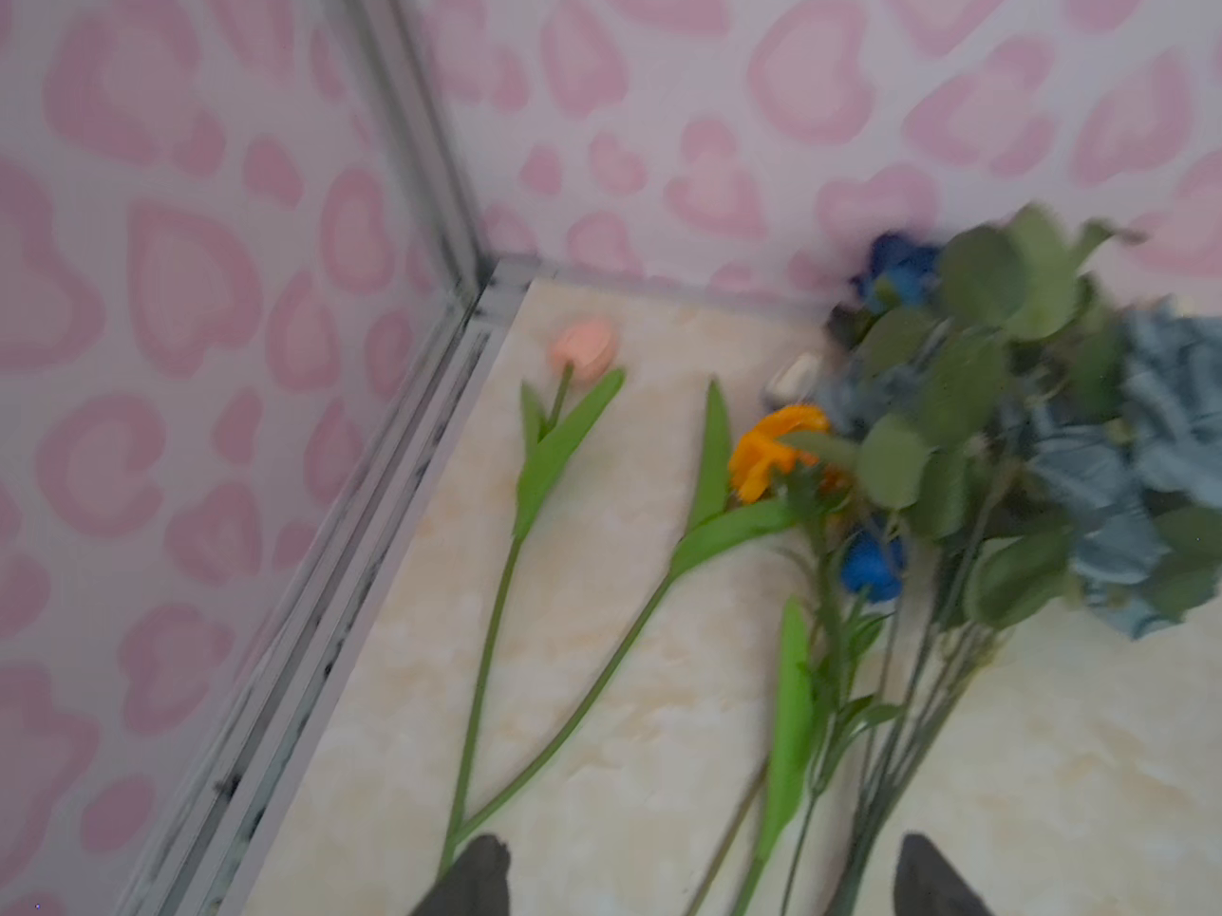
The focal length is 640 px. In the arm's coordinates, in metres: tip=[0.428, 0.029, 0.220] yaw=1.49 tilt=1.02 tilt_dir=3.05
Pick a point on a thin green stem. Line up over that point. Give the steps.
Thin green stem: at (526, 775)
Spot straight below the gripper: (686, 910)
Error right in the image ~ -0.073 m
Error up in the image ~ 0.051 m
Image right, in the arm's axes = (cos(yaw), sin(yaw)) = (cos(1.49), sin(1.49)) = (0.081, 0.997)
Image up, in the arm's axes = (-sin(yaw), cos(yaw)) = (-0.997, 0.081)
Move = error right * image right + error up * image up = -0.073 * (0.081, 0.997) + 0.051 * (-0.997, 0.081) = (-0.057, -0.069) m
Goal = tip + move = (0.428, 0.029) + (-0.057, -0.069) = (0.371, -0.040) m
Length of the move = sqrt((-0.057)**2 + (-0.069)**2) = 0.089 m
Lined up to begin with (within 0.02 m)? 0.089 >= 0.02, so no
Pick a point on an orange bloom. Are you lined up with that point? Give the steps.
Orange bloom: at (761, 454)
Spot straight below the gripper: (686, 910)
Error right in the image ~ 0.041 m
Error up in the image ~ 0.192 m
Image right, in the arm's axes = (cos(yaw), sin(yaw)) = (cos(1.49), sin(1.49)) = (0.081, 0.997)
Image up, in the arm's axes = (-sin(yaw), cos(yaw)) = (-0.997, 0.081)
Move = error right * image right + error up * image up = 0.041 * (0.081, 0.997) + 0.192 * (-0.997, 0.081) = (-0.188, 0.056) m
Goal = tip + move = (0.428, 0.029) + (-0.188, 0.056) = (0.240, 0.085) m
Length of the move = sqrt((-0.188)**2 + 0.056**2) = 0.196 m
Lined up (within 0.02 m)? 0.196 >= 0.02, so no
